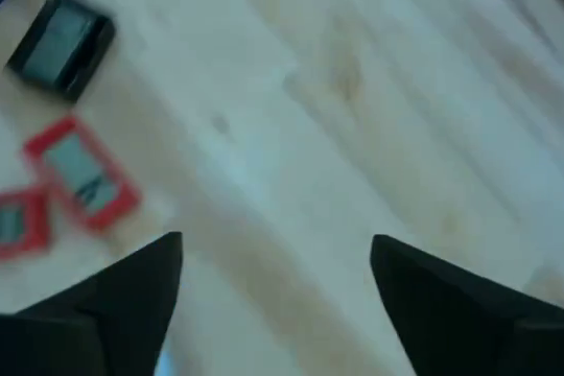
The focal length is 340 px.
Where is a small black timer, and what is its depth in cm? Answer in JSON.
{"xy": [60, 52], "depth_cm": 20.3}
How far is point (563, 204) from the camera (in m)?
0.247
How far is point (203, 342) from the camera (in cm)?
19.5
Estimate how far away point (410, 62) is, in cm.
25.2
